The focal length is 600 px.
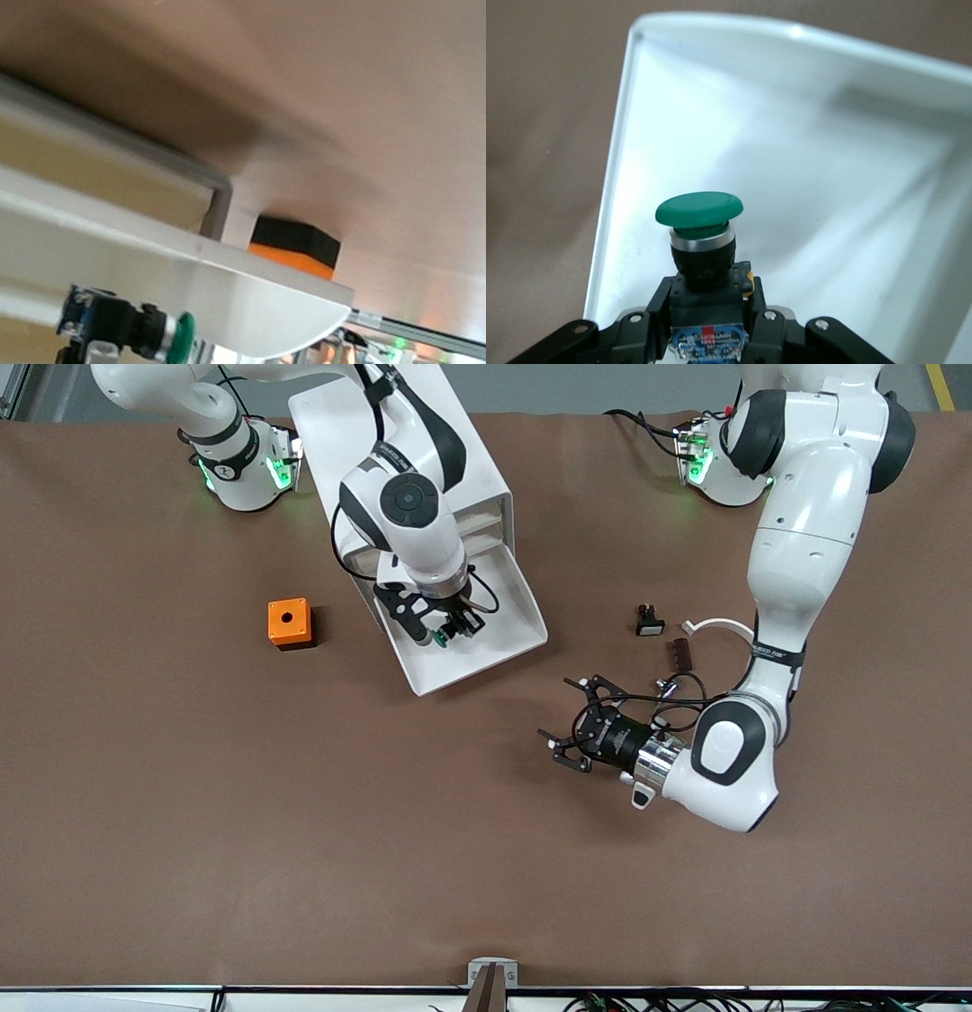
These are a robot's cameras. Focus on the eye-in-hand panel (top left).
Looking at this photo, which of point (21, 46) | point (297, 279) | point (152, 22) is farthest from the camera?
point (297, 279)

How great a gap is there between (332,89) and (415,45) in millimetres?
65

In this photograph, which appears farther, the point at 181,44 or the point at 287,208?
the point at 287,208

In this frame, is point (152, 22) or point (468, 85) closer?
point (468, 85)

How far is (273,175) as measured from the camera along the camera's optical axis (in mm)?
484

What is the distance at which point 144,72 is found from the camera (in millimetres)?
340

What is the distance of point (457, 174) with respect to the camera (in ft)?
1.158

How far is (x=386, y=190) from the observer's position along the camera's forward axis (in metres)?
0.433

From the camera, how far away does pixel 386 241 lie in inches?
23.61

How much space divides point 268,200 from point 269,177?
0.095 m

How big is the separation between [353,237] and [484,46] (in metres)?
0.430

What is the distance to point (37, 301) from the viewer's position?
445 millimetres

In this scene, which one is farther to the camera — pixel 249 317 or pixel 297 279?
pixel 249 317

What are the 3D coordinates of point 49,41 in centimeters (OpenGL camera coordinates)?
(-11.1, 8.0, -33.7)

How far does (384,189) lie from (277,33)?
0.208 meters

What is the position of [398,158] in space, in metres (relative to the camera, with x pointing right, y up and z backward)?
(0.091, 0.014, -0.359)

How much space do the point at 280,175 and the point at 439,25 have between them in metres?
0.273

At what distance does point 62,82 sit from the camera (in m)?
0.406

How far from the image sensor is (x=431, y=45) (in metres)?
0.225

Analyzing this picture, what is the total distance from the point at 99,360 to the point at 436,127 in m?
0.238

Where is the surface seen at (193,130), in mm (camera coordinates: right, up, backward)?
(-35, 36, -427)

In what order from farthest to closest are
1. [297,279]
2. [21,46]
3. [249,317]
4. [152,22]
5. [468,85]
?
[249,317], [297,279], [21,46], [152,22], [468,85]

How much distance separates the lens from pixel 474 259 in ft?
1.851
